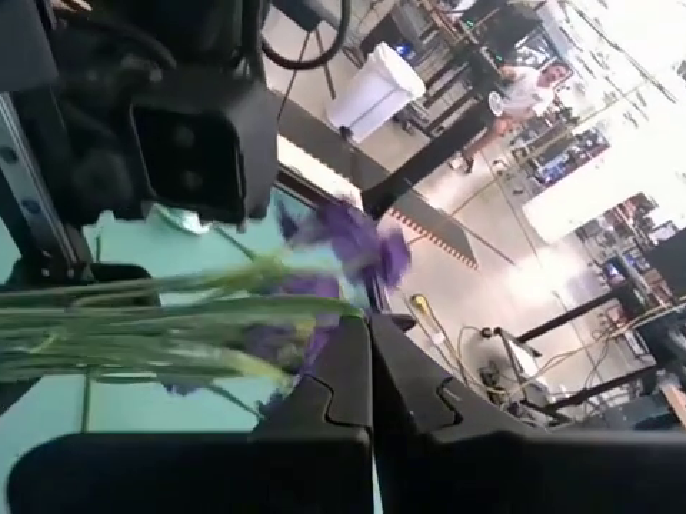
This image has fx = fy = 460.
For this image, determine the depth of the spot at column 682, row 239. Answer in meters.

~2.827 meters.

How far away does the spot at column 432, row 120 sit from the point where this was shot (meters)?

~4.485 meters.

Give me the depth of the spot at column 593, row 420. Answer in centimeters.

~282.1 centimeters.

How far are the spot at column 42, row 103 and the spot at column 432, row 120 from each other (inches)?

~181.7 inches.

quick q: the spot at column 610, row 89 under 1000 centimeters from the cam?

Yes.

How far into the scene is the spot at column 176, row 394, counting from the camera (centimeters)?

~38.4 centimeters.

